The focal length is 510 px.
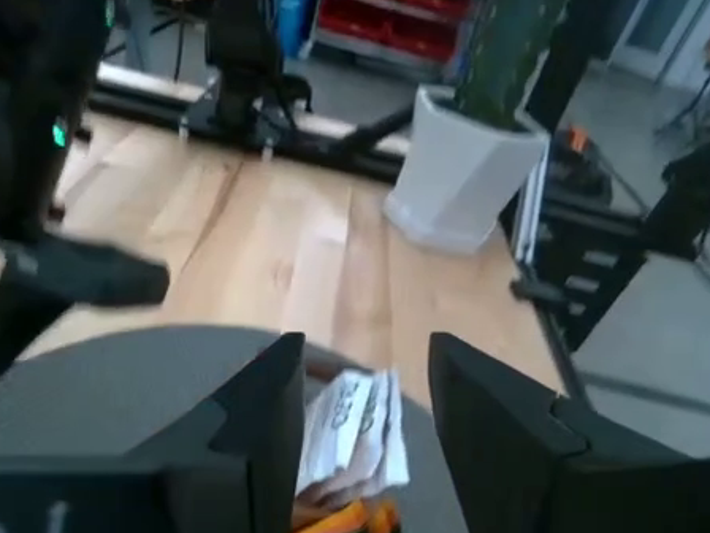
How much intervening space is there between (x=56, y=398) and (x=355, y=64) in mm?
4446

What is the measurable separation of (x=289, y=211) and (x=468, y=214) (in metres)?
0.188

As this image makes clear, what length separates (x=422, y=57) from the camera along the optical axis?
4239 millimetres

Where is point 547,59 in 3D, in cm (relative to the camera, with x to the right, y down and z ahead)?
(20.0, -21.6, 54.8)

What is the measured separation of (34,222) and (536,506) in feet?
0.767

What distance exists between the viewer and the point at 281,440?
0.077 m

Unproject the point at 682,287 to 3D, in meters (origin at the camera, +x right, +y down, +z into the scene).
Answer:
(1.615, 0.107, 2.629)

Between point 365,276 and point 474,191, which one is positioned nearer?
point 365,276

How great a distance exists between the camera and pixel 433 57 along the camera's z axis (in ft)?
13.885

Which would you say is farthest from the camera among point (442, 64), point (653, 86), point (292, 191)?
point (653, 86)

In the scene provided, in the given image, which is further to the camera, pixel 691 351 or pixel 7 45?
pixel 691 351

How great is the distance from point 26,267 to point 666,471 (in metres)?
0.213

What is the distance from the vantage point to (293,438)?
89 millimetres

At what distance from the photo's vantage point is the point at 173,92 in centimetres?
74.0

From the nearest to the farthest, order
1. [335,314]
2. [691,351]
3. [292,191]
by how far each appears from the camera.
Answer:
1. [335,314]
2. [292,191]
3. [691,351]

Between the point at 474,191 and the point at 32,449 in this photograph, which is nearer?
the point at 32,449

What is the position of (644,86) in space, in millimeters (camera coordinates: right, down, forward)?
(2799, -1747, 5144)

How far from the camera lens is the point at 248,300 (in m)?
0.417

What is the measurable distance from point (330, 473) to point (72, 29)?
0.730 ft

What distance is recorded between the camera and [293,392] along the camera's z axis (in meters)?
0.087

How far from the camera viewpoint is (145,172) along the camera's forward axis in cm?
54.2

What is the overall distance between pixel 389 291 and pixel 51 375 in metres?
0.284

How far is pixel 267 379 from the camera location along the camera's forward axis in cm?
8.0
